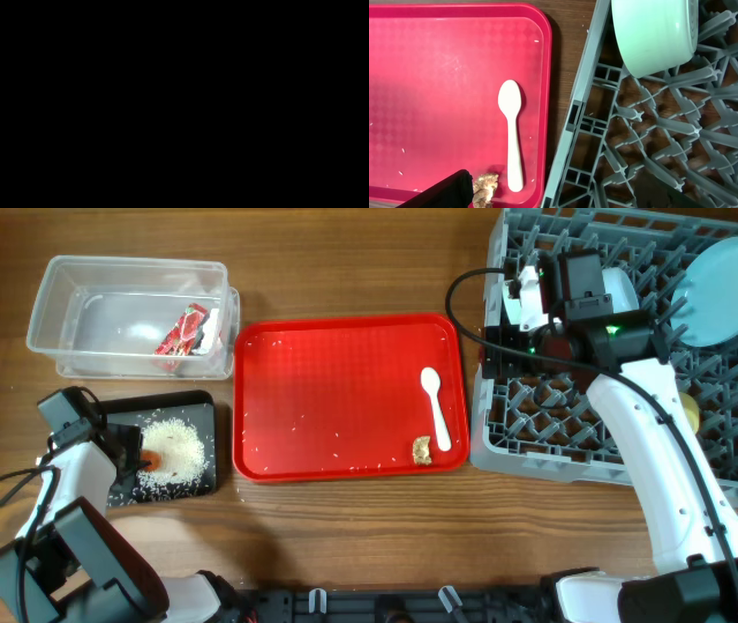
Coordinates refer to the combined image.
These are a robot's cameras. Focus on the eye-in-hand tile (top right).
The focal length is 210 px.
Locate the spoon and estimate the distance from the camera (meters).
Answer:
(511, 137), 0.292 meters

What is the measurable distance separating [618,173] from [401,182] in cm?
33.0

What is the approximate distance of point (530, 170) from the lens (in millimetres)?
292

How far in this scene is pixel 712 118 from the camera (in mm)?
259

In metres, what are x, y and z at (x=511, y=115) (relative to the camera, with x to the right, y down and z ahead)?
(-0.061, 0.016, 0.292)

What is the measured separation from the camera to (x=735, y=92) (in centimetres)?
21.3

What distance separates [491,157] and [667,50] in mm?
258

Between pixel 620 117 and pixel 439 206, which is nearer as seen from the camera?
pixel 439 206

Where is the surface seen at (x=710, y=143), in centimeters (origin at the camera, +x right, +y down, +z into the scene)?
(19.5, 5.0, 25.3)

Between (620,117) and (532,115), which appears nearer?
(620,117)

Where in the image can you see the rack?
(605, 150)

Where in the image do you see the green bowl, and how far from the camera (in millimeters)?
(655, 30), 155 millimeters

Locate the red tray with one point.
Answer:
(429, 68)

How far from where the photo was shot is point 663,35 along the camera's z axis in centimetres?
15.6

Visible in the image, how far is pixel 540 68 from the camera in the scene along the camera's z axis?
291 millimetres

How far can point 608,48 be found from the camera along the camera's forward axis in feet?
0.90

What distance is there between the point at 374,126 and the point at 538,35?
11.71 inches

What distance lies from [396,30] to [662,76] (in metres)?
0.40

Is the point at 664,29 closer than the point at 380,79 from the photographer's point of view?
Yes

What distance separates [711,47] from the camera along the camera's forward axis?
251mm

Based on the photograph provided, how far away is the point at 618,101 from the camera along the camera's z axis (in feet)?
0.91
